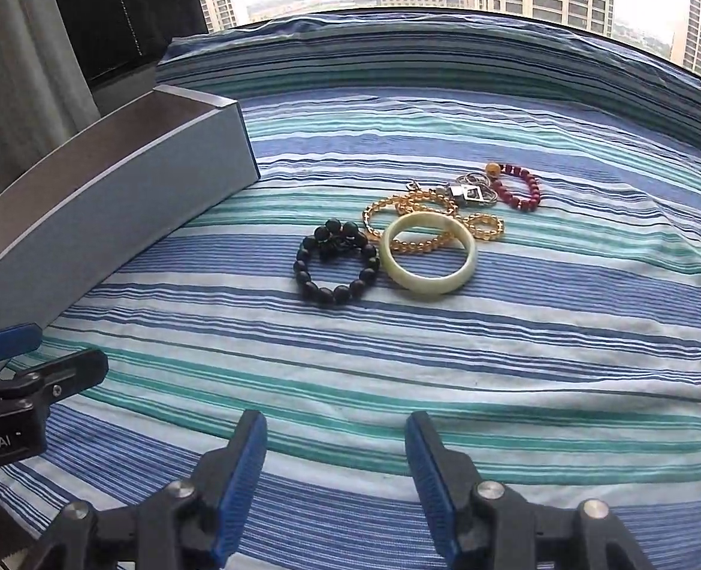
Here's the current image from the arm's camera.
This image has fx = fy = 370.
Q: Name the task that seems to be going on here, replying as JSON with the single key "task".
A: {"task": "picking up or sorting bracelets and other jewelry on a striped cloth"}
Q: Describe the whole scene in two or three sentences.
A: Several pieces of jewelry, including a black beaded bracelet, a pale green ring-shaped bangle, gold-coloured beads and a dark red beaded bracelet, lie on a cloth with blue, green and white stripes. An open grey-white box sits at the left, and two dark gripper fingers reach in from the bottom edge. Tall buildings can be seen at the top of the view.
Q: Is the spot at <469, 194> out past 21 cm from the camera? Write 1 for yes and 0 for no.
A: 1
Q: Answer this for the image: point <90, 77> closer to the camera than point <29, 302>? Write 1 for yes and 0 for no.
A: 0
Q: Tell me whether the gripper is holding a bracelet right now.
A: No, there is nothing between the gripper's fingers.
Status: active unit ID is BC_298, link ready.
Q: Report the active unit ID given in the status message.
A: BC_298
Q: Depth reading at the white box at <100, 224>? Roughly is fine. Tell me briefly.
A: It's roughly 32 cm from the lens.
